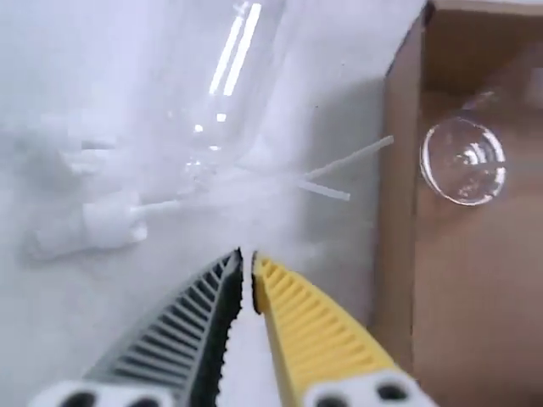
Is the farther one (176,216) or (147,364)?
(176,216)

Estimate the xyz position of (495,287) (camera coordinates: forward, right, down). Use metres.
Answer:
(0.154, 0.092, 0.035)

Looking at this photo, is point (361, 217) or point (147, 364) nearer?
point (147, 364)

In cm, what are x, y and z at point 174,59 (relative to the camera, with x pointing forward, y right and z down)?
(16.8, -3.9, -6.1)

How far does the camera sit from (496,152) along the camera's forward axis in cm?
15.8

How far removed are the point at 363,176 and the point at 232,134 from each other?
0.196 ft

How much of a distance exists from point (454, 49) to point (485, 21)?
1.5 centimetres

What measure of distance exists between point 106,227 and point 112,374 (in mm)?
77

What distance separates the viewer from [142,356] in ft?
0.278

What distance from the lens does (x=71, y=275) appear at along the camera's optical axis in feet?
0.526

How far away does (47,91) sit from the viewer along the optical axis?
0.546ft

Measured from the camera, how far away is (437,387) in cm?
15.2

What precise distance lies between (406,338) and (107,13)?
17.4 cm

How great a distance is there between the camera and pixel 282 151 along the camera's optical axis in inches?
6.58

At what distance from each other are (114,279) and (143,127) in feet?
0.214

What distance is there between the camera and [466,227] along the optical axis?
0.155m

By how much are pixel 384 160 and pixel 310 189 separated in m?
0.033

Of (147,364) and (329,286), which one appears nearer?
(147,364)

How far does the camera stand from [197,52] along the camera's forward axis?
0.554 feet

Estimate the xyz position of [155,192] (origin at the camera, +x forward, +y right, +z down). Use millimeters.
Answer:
(164, -46, -3)

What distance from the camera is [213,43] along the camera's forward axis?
16.9 centimetres
